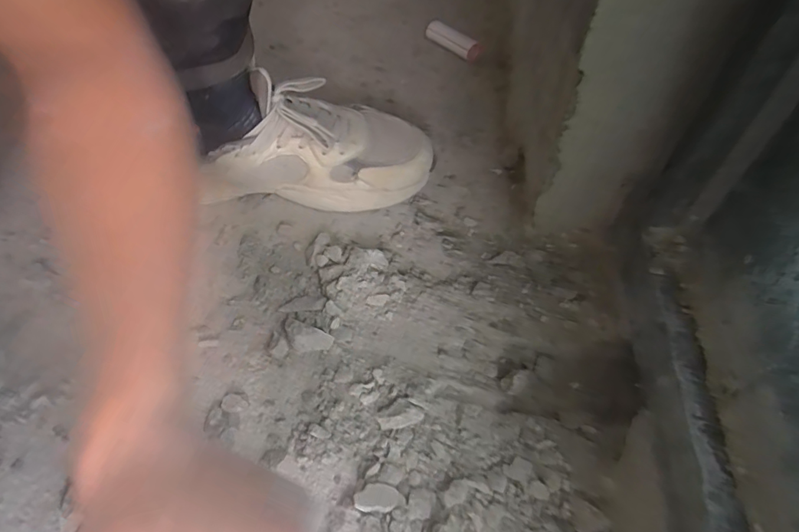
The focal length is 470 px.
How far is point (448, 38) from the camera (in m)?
0.61
